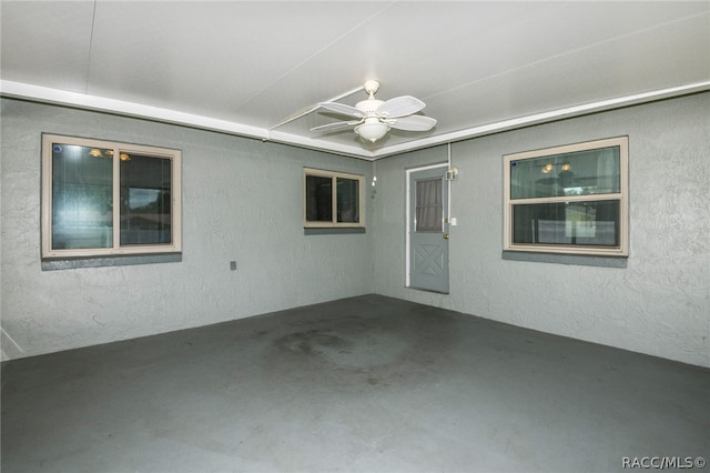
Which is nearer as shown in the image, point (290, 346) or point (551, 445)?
point (551, 445)

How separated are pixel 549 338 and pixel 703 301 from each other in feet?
4.59

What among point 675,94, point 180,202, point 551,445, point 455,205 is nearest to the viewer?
point 551,445

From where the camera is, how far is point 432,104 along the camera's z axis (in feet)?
12.5

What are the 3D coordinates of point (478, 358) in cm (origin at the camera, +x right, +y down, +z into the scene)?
(122, 120, 339)

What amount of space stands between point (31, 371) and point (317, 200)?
3.93 m

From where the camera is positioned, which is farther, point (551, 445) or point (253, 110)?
point (253, 110)

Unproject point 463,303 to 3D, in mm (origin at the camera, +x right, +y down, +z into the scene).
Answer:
(1601, 994, 5070)

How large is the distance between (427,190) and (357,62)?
316 cm

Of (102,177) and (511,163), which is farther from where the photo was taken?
(511,163)

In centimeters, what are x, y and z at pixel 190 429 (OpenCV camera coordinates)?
(-106, 124, 220)

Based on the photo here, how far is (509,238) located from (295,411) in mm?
3504

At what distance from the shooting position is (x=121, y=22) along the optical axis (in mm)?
2283

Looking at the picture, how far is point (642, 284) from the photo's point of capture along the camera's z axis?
11.6 ft

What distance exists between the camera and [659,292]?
11.3 feet

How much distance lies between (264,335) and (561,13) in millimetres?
3999

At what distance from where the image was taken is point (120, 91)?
3.41 meters

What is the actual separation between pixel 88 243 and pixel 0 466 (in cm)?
243

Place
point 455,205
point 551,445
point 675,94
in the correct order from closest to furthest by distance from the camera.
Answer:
point 551,445, point 675,94, point 455,205

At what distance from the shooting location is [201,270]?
4438mm

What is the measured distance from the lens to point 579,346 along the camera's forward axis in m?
3.71

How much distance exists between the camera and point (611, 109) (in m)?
3.65

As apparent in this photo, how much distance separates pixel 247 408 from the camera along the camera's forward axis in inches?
97.1
